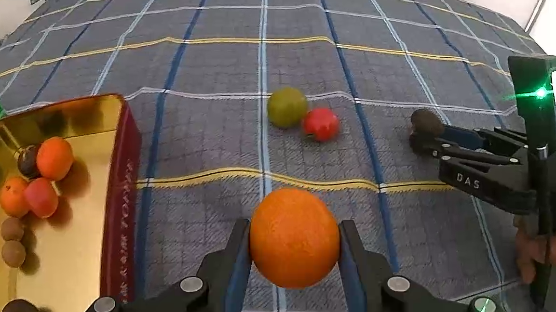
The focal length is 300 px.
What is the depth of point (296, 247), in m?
0.10
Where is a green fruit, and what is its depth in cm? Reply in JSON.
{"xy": [287, 106], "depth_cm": 26.3}
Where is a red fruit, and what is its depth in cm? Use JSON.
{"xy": [320, 123], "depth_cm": 25.7}
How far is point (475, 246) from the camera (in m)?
0.22
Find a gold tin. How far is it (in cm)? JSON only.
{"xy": [71, 221], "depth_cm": 19.6}
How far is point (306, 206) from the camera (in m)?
0.11
